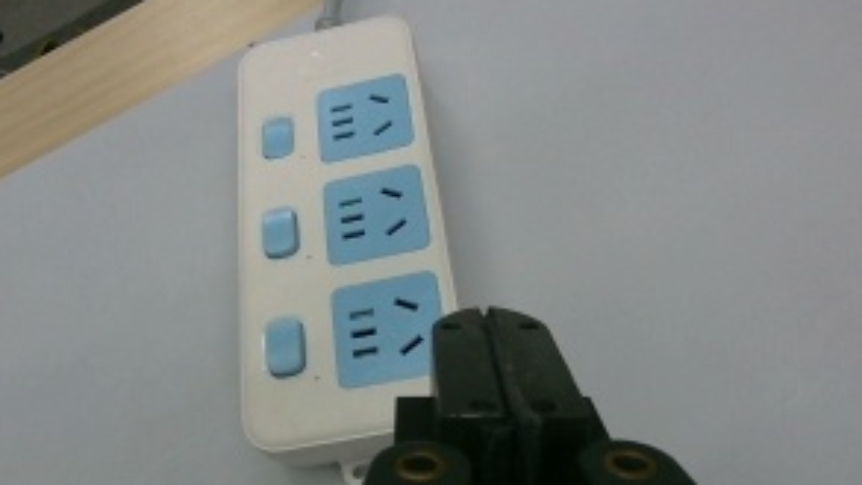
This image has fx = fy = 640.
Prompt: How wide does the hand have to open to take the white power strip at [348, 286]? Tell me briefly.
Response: To fit around the white power strip at [348, 286], the fingers should spread 6.9 cm.

